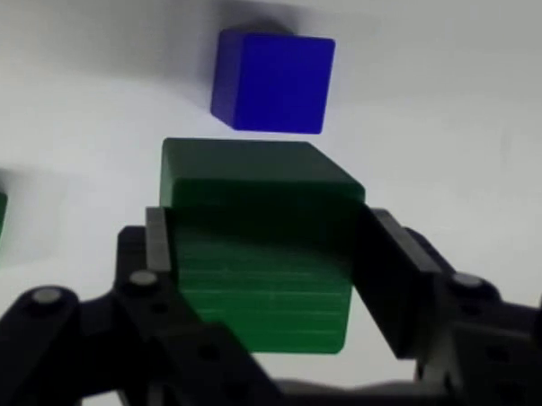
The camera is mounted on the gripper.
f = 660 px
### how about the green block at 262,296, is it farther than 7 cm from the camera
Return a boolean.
True

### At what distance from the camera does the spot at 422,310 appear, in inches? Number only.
5.7

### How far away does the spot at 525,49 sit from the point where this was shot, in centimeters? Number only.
41.9

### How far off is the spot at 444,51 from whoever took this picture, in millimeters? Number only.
404

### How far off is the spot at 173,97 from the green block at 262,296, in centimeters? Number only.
21.2

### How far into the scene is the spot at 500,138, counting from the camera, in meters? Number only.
0.433

